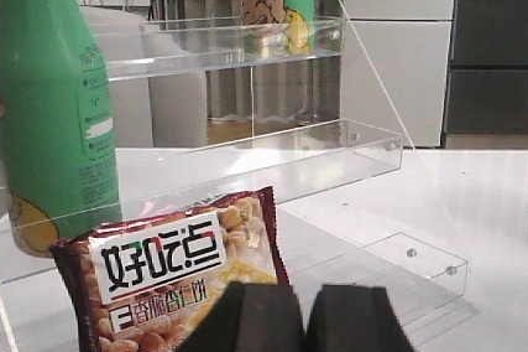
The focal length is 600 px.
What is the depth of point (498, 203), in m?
0.726
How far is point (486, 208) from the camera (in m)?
0.714
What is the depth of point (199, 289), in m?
0.369
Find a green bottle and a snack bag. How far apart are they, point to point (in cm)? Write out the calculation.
Green bottle: at (48, 93), depth: about 33.6 cm
Snack bag: at (177, 284), depth: about 36.0 cm
Gap in the image plane: about 12.7 cm
Depth gap = 36.0 - 33.6 = 2.4 cm
Distance = sqrt(gap in the image plane^2 + depth gap^2) = sqrt(12.7^2 + 2.4^2) = 12.9 cm
